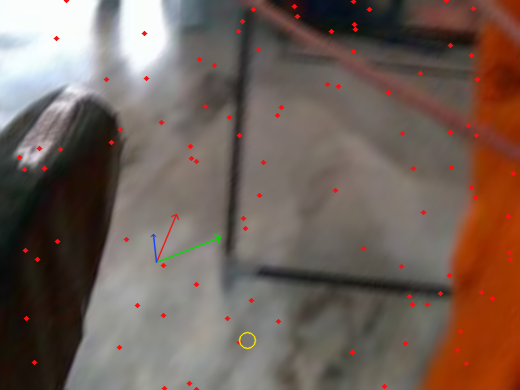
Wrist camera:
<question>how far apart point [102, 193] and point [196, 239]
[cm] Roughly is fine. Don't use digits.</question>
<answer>One hundred four centimetres.</answer>
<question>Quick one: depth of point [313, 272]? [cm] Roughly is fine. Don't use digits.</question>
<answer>One hundred five centimetres.</answer>
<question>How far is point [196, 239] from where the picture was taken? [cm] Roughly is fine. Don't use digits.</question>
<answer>One hundred thirteen centimetres.</answer>
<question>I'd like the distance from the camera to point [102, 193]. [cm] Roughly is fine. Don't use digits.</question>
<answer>Nine centimetres.</answer>
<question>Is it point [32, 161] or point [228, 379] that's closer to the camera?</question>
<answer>Point [32, 161].</answer>
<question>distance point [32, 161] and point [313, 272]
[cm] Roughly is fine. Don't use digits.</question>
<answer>Ninety-nine centimetres.</answer>
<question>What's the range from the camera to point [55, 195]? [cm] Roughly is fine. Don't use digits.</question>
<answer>Seven centimetres.</answer>
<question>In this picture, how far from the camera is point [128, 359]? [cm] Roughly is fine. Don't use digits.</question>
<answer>Ninety-seven centimetres.</answer>
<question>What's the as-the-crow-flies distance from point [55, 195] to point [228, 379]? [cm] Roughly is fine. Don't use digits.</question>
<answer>Ninety-two centimetres.</answer>
